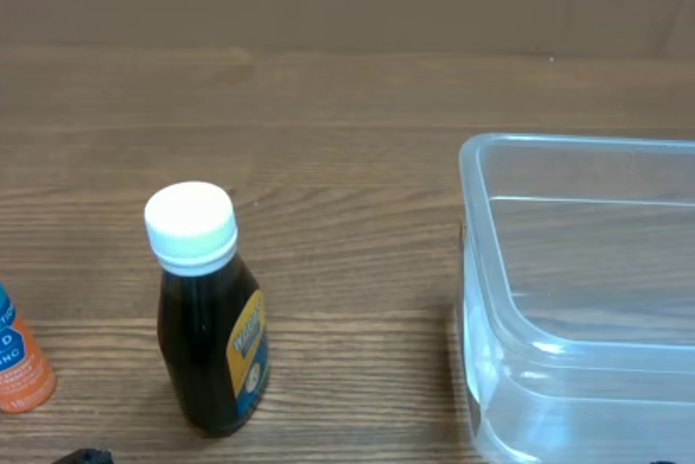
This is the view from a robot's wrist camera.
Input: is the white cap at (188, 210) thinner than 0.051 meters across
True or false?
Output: true
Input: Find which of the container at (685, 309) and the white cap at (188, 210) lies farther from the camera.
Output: the container
